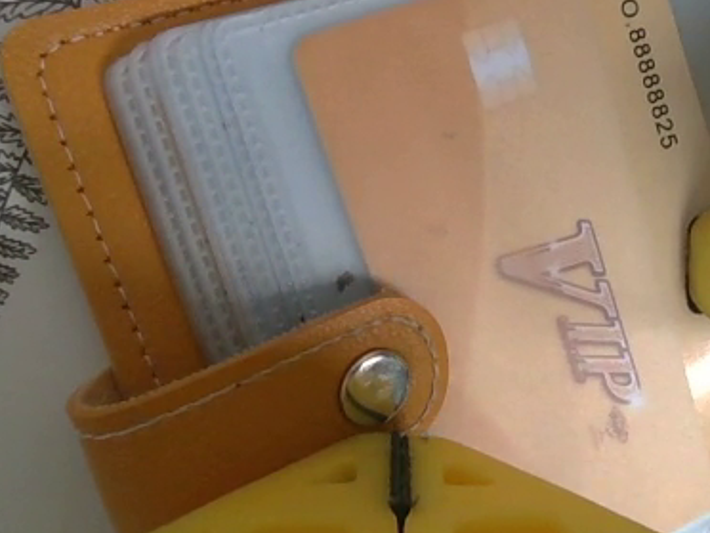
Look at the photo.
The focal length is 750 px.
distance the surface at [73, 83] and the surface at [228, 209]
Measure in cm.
roughly 2.3 centimetres
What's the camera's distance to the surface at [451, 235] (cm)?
Close to 9.6 centimetres.
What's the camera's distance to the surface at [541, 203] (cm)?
9.9 centimetres.
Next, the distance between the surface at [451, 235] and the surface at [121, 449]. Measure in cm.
I get 4.6 centimetres.
